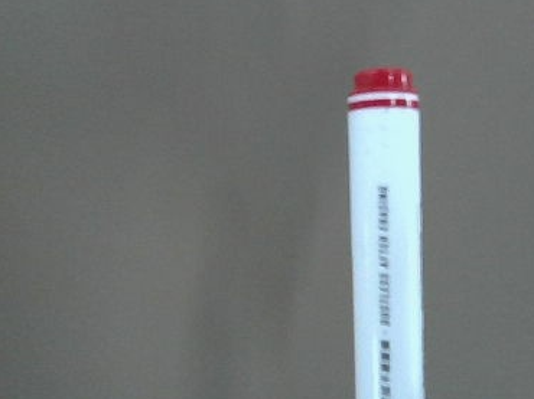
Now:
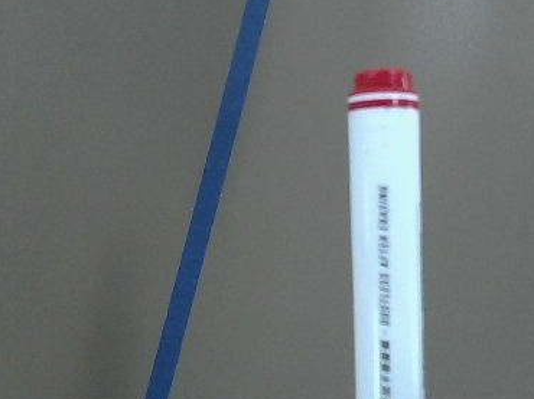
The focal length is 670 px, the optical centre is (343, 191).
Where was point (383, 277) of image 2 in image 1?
moved
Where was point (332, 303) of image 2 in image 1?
out of view
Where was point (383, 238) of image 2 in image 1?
moved
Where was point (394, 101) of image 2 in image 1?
moved
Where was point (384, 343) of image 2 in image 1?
moved
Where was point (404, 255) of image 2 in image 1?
moved
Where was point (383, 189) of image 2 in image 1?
moved
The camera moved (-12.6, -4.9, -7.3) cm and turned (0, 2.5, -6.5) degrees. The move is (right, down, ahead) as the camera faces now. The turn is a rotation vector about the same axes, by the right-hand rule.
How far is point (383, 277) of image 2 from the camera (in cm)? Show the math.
Match in image 1: it moved, so can't triangulate
Depth by eye ≈ 12.3 cm
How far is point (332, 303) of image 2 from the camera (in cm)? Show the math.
Match in image 1: out of view, so can't triangulate
Depth by eye ≈ 30.0 cm
